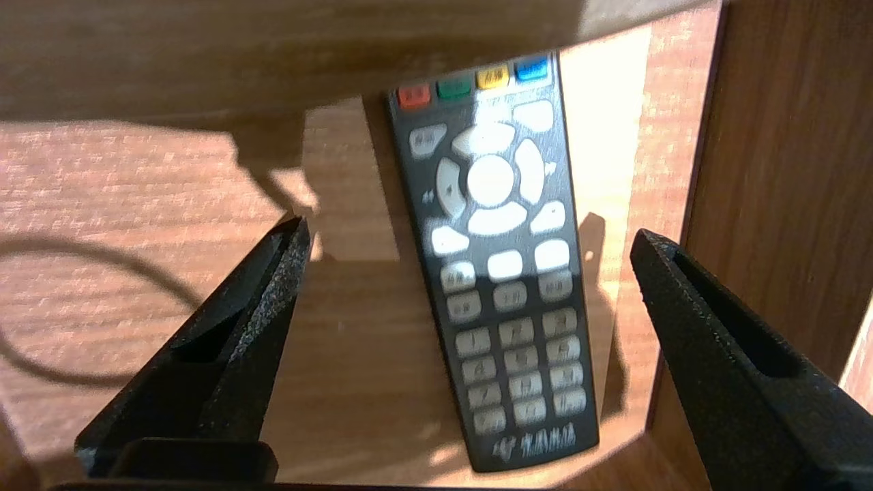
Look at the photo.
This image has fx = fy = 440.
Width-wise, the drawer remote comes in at 2.0 inches.
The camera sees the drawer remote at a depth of 5.8 inches.
